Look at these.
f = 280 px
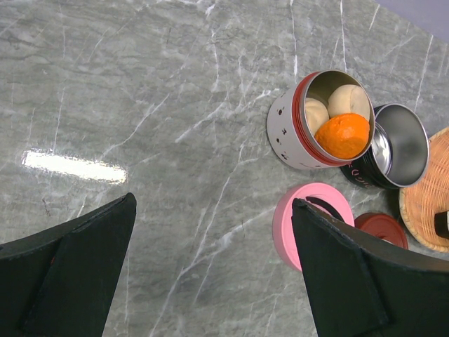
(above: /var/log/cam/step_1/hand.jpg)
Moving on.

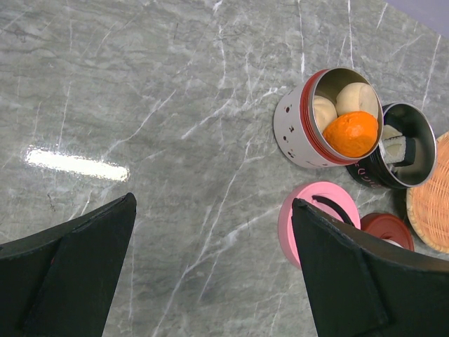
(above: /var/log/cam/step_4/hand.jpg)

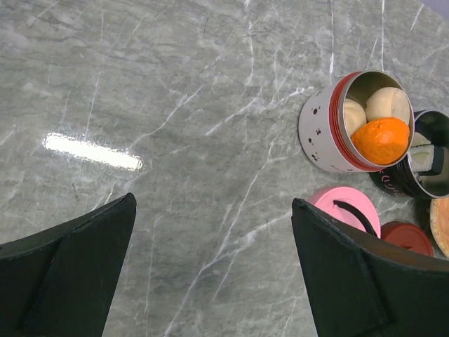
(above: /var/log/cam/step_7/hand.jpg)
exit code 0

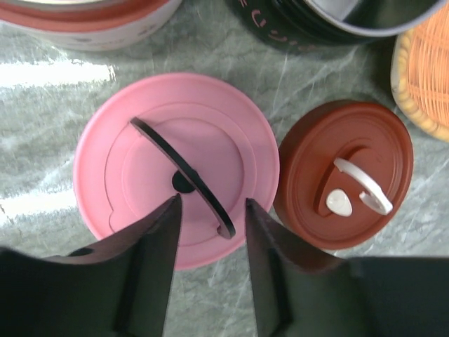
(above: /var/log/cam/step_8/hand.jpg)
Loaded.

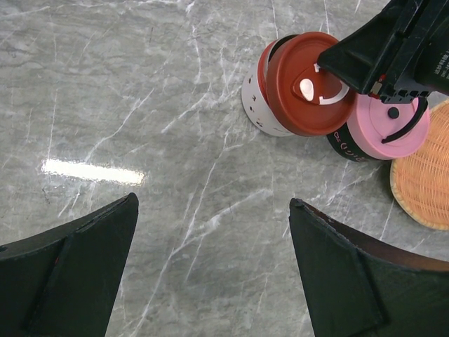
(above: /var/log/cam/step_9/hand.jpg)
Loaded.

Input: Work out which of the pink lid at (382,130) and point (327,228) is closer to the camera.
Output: point (327,228)
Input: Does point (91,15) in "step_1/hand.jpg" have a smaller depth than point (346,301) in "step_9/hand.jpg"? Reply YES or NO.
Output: NO
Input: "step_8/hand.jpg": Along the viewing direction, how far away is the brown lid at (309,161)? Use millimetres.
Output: 189 mm
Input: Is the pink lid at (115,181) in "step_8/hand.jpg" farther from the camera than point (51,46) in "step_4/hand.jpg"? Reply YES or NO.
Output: NO
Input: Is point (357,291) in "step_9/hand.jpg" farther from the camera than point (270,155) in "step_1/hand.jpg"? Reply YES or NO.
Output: NO
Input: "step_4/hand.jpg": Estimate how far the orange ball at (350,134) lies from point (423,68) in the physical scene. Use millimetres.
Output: 352 mm
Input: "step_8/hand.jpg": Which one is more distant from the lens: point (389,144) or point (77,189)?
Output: point (389,144)
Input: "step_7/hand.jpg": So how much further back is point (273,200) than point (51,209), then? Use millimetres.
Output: 83 mm
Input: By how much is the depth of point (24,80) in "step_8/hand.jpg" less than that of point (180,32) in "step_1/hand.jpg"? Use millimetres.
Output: 195 mm
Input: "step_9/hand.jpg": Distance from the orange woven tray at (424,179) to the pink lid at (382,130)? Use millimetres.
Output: 183 mm
